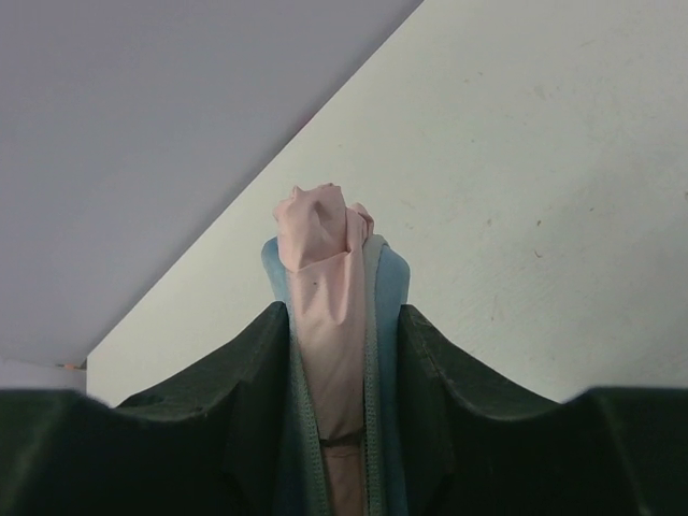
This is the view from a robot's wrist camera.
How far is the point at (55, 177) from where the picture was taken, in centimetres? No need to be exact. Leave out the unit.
62

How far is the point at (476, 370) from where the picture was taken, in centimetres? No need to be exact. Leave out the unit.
9

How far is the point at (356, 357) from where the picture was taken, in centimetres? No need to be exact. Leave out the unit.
11

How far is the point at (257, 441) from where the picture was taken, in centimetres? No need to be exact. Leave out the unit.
9

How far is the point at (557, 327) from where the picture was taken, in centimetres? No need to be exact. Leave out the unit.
36

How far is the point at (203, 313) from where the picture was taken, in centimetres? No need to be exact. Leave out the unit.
69

